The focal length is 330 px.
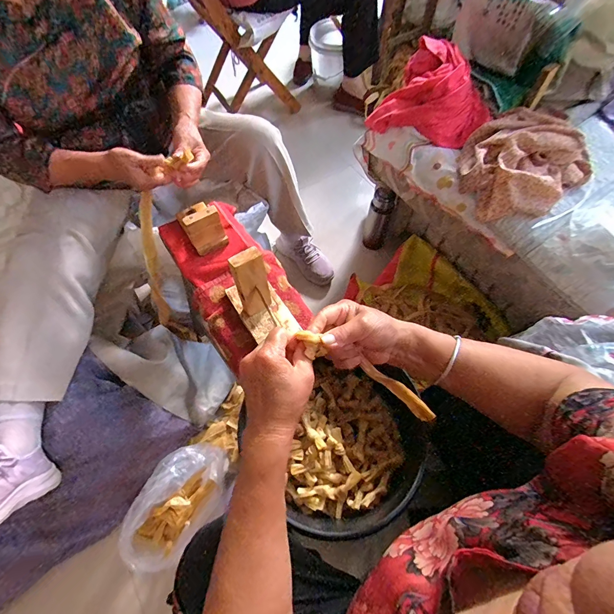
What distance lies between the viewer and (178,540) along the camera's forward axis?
2.311ft

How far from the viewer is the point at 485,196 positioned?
2.204ft

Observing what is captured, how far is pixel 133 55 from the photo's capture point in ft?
2.08

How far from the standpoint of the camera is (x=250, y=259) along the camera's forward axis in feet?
1.40

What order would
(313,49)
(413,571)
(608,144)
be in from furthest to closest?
(313,49), (608,144), (413,571)

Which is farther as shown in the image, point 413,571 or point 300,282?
point 300,282

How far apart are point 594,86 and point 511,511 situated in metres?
0.99

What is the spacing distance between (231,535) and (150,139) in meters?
0.77

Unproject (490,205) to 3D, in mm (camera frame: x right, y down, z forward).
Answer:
(377, -208, 667)

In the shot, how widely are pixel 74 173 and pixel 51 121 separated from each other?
114 millimetres

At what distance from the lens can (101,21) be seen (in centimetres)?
57.2

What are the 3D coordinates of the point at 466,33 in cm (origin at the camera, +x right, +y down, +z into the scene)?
(40.1, -68.8, 81.7)

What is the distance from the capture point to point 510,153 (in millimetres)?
660

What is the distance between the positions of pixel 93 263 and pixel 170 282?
0.19 m

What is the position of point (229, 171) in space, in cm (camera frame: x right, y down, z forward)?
(-19.0, -33.3, 79.7)

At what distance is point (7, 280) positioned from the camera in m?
0.61

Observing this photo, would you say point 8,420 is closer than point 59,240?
Yes

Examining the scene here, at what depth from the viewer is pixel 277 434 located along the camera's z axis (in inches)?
12.74

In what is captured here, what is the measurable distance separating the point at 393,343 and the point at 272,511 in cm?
21.6

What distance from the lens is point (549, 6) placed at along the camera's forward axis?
64.8cm

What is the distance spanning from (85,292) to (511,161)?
937mm

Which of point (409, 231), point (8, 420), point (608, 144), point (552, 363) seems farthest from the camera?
point (409, 231)

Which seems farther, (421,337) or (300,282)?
(300,282)
